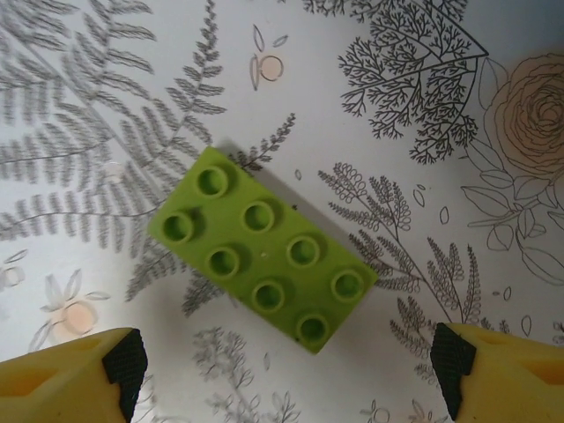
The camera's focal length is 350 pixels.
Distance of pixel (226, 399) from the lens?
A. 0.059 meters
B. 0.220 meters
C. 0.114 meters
C
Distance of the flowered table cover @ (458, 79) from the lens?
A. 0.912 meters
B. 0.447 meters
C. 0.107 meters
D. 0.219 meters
C
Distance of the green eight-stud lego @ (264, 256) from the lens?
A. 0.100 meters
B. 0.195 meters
A
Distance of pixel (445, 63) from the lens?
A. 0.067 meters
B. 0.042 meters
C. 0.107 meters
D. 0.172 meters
C
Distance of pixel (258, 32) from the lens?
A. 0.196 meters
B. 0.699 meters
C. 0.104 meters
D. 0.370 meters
C
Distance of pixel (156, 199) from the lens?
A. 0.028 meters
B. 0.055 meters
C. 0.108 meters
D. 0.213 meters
C
